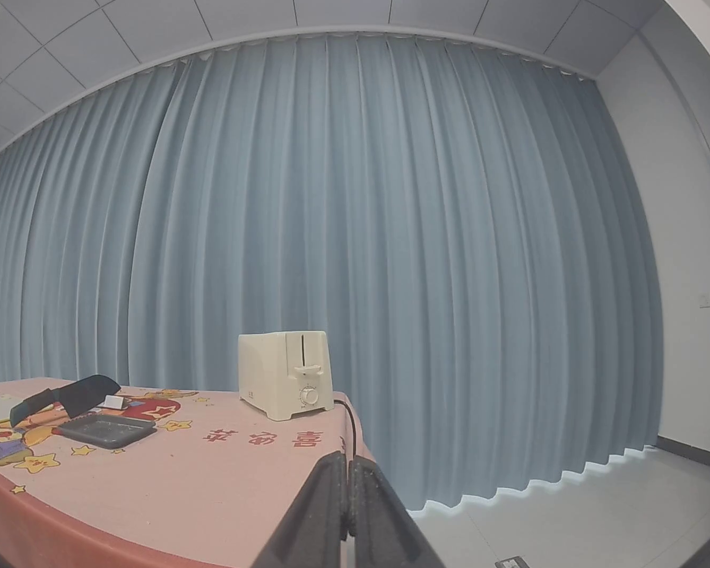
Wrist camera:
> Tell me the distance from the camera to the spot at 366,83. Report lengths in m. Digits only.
1.5
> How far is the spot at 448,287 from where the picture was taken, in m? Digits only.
1.3
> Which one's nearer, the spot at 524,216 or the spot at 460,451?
spot at 460,451
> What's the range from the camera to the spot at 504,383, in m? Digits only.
1.2
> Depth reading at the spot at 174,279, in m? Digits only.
1.2
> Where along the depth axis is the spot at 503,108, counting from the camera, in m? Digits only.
1.5
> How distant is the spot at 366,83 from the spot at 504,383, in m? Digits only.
1.8
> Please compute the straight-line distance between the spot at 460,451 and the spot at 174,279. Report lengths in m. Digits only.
1.6
